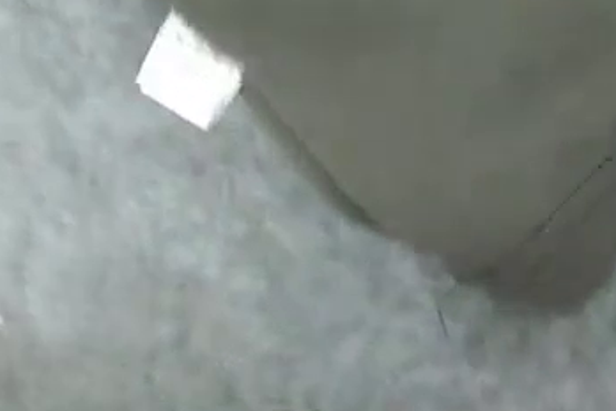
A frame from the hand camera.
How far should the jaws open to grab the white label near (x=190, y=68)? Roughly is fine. 17 mm
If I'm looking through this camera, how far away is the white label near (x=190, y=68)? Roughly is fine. 147 mm
